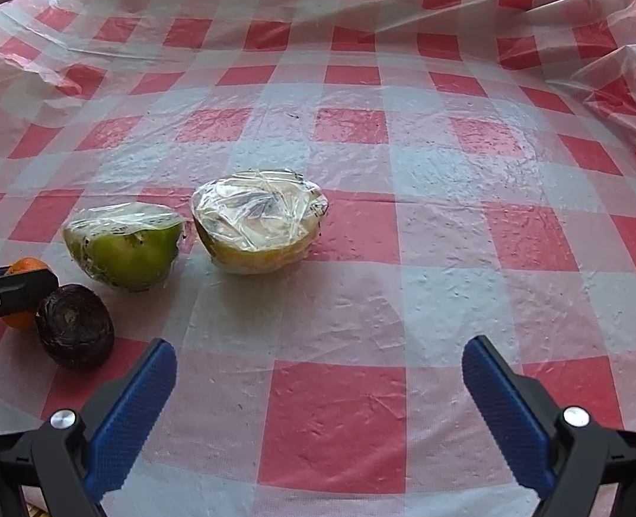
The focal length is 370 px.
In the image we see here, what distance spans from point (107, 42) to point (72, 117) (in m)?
0.146

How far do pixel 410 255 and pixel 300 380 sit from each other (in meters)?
0.088

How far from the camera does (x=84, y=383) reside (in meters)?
0.144

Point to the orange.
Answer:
[22,268]

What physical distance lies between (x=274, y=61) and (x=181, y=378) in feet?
1.194

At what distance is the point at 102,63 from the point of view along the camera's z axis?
368mm

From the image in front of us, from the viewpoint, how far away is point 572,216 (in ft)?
0.681

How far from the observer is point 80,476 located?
5.0 centimetres

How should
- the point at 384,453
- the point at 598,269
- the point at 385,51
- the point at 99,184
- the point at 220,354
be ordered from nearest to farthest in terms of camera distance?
the point at 384,453
the point at 220,354
the point at 598,269
the point at 99,184
the point at 385,51

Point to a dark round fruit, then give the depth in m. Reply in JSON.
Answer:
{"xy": [74, 325], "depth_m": 0.141}

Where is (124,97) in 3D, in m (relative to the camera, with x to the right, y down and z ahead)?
(-0.221, -0.180, 0.344)

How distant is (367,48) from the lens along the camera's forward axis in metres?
0.405

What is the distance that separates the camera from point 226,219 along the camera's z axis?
16.1cm

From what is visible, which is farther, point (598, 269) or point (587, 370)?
point (598, 269)

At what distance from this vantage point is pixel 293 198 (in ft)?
0.572

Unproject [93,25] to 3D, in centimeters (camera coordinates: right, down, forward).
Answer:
(-33.1, -33.5, 37.7)

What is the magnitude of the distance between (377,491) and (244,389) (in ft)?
0.227

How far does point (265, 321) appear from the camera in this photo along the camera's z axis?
6.60 inches

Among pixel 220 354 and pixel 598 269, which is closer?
pixel 220 354
